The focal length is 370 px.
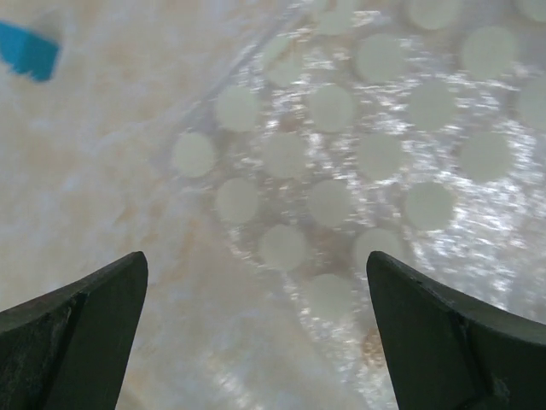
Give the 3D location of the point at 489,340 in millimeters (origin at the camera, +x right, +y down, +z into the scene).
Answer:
(41, 26, 70)

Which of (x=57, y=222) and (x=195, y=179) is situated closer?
(x=195, y=179)

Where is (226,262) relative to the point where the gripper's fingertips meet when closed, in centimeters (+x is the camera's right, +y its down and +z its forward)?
(-2.7, 1.9, 11.3)

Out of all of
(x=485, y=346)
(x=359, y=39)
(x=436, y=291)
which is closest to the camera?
(x=485, y=346)

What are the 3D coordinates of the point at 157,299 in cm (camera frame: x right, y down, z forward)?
(-8.7, 7.1, 27.5)

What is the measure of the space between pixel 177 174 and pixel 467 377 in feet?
0.758

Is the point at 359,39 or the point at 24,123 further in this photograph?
the point at 24,123

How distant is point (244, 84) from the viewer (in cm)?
25.8

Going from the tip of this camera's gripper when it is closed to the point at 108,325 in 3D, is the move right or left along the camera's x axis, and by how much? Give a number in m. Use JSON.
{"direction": "left", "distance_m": 0.043}

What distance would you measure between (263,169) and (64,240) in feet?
0.576

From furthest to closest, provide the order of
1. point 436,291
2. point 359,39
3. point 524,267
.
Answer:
point 359,39 > point 524,267 > point 436,291

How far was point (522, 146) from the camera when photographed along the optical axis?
0.218 m

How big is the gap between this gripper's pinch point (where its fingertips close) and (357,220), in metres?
0.111

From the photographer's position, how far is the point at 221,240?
0.263 meters

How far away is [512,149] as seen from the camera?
21.9 cm

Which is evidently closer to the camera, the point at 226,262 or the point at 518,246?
the point at 518,246

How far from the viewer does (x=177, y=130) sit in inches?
10.65

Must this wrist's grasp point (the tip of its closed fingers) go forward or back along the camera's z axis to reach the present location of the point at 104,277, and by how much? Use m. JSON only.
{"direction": "back", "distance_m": 0.040}

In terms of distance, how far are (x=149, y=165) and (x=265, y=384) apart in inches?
7.06

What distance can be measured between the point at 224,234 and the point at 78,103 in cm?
16.1

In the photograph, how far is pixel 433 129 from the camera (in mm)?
229

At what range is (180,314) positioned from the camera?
271mm

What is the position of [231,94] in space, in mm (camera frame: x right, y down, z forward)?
(-29, -78, 260)

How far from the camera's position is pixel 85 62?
28.9cm

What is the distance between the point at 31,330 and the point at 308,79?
218 millimetres

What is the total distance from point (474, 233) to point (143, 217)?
22.7 cm

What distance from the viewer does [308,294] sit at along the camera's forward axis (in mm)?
248
